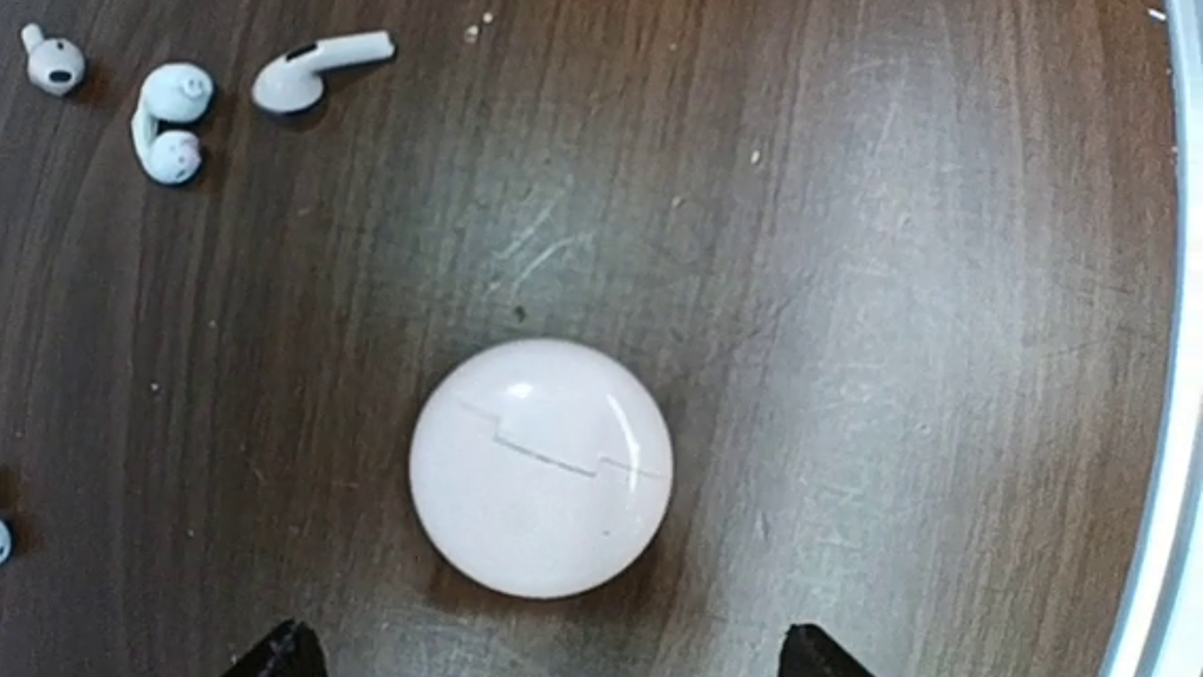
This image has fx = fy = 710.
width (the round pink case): 4.9 centimeters
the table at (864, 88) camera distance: 14.4 centimeters
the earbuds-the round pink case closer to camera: the round pink case
